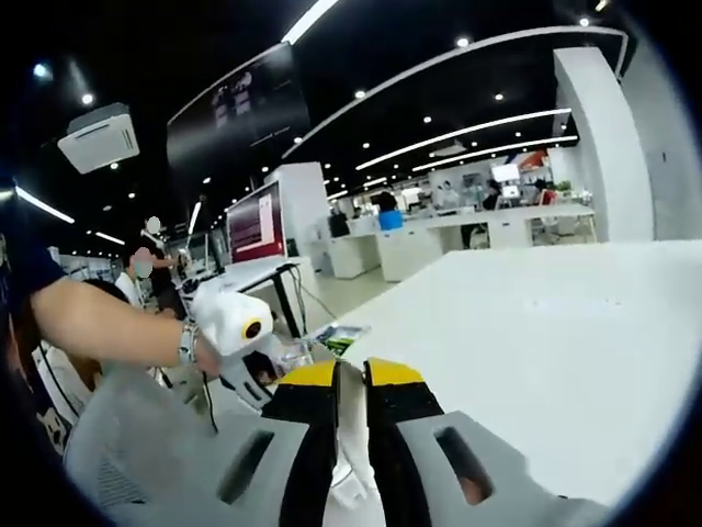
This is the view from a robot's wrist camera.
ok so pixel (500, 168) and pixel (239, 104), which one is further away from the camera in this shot pixel (500, 168)
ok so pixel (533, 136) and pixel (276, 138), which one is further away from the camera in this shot pixel (533, 136)
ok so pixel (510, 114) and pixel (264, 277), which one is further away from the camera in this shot pixel (510, 114)
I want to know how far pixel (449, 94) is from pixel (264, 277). 3.89 meters
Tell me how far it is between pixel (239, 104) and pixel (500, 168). 5.02 meters
